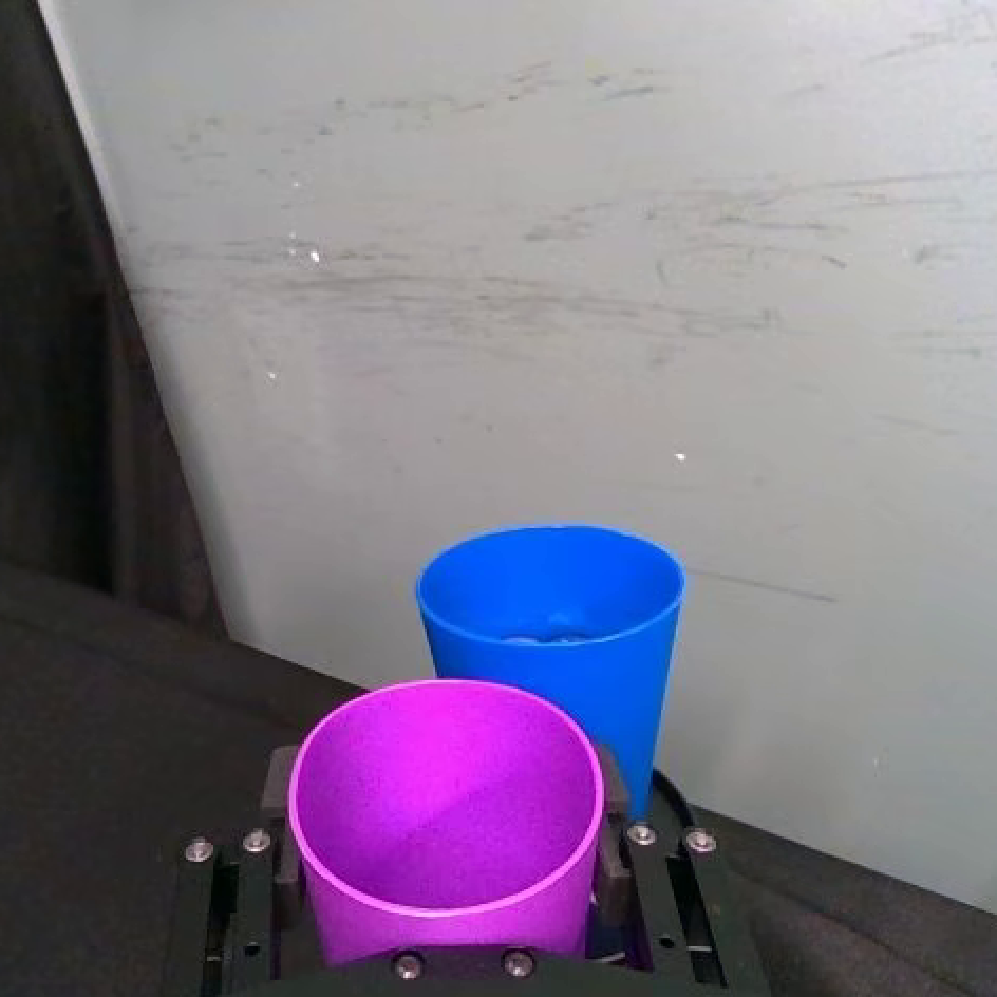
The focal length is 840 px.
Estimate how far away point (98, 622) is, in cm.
56.7
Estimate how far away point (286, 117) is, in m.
0.673
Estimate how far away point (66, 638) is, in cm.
55.3
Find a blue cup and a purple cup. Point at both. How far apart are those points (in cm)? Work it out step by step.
Blue cup: at (558, 611), depth ≈ 23.4 cm
Purple cup: at (446, 797), depth ≈ 16.4 cm
Gap in the image plane ≈ 4.6 cm
Depth gap = 23.4 − 16.4 = 7.0 cm
Distance = √(gap in the image plane² + depth gap²) = √(4.6² + 7.0²) = 8.4 cm
